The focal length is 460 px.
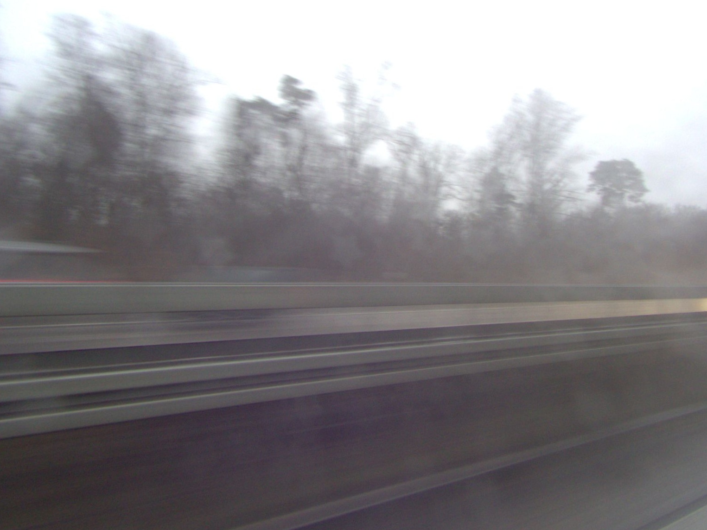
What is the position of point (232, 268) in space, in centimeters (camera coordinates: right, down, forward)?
(-94, 2, 353)

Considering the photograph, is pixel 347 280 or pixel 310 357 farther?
pixel 347 280

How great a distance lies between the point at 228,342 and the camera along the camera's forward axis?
3.95 m

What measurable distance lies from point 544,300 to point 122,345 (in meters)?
4.49

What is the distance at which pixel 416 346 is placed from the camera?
412cm

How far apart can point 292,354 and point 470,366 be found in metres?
1.71

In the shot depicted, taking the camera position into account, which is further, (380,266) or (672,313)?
(380,266)

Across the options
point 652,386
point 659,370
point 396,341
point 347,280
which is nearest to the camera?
point 347,280

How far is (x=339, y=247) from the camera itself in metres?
34.7

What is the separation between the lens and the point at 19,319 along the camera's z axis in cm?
268

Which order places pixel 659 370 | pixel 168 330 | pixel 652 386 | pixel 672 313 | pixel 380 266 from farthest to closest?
pixel 380 266
pixel 672 313
pixel 659 370
pixel 652 386
pixel 168 330

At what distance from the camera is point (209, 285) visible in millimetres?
3399

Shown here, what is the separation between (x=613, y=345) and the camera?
5469mm

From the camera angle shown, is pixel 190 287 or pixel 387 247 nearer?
pixel 190 287

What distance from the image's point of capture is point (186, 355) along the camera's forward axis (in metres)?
3.67

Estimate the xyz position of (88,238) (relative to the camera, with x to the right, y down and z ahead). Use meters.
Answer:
(-3.33, -0.32, 5.66)

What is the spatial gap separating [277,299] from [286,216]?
2920 cm

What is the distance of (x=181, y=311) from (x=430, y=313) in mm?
2173

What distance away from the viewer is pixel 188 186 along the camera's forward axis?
90.8 feet

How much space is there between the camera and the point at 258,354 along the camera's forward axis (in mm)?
3873

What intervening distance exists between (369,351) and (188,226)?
27022mm

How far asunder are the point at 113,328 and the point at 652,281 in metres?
6.85

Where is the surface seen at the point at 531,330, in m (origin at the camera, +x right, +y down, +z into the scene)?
(2.17, 0.77, 5.61)
